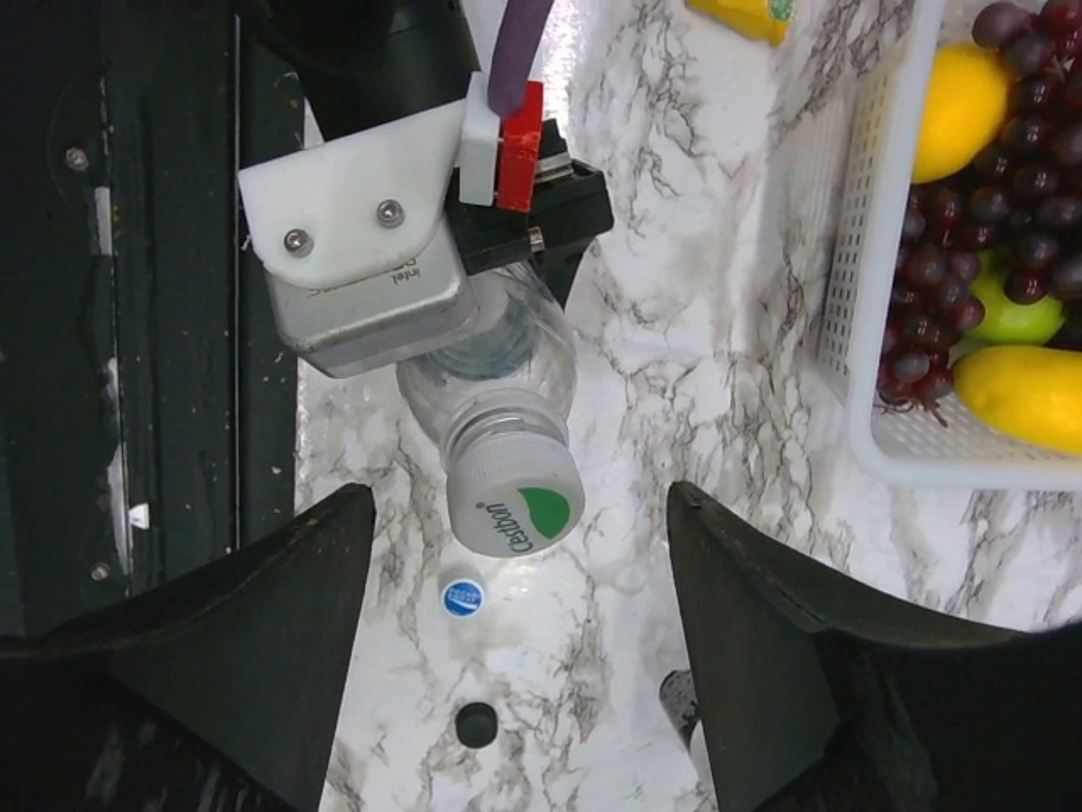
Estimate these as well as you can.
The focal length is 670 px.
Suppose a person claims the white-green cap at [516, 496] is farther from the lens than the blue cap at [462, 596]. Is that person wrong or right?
Wrong.
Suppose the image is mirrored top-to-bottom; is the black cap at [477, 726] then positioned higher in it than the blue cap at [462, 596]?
Yes.
